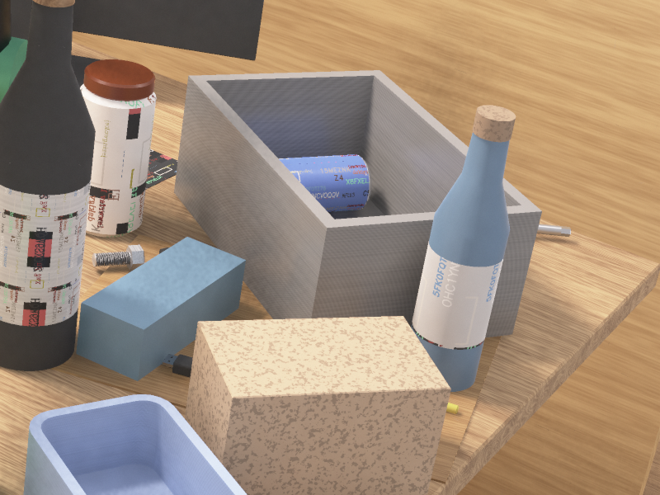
What's the range from the camera to the box located at (318, 404) (feet)? Leave out the unit. -> 3.6
Find the distance between the jar located at (119, 143) and the camera. Measure in feet. Leave out the unit. -> 4.6
I'd like the distance from the camera to the plug located at (179, 364). Measure in feet. Leave out the unit. -> 4.1
How far back from the lens is the spot at pixel (247, 261) (feet)? Leave out the unit. -> 4.6
